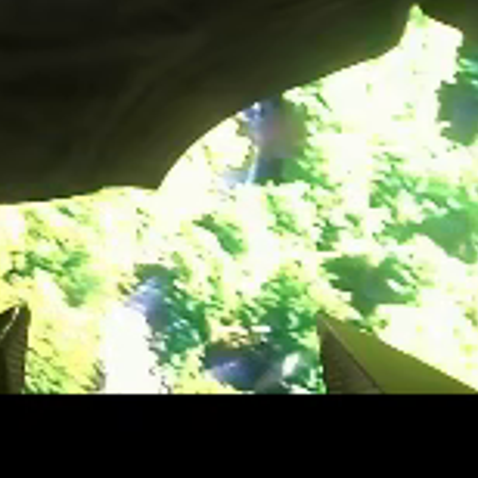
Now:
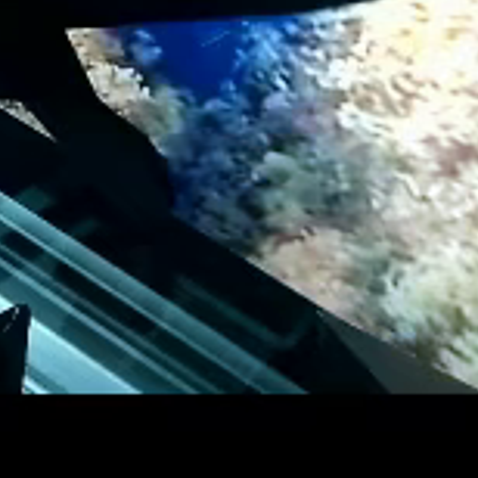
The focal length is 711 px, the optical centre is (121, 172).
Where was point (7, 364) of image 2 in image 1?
on the gripper
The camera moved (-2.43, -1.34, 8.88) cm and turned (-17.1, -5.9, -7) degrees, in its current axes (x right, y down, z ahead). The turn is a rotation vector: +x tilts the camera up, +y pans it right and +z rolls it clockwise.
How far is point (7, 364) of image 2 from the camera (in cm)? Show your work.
In image 1: it moves with the camera, so can't triangulate
Depth by eye ≈ 14.9 cm
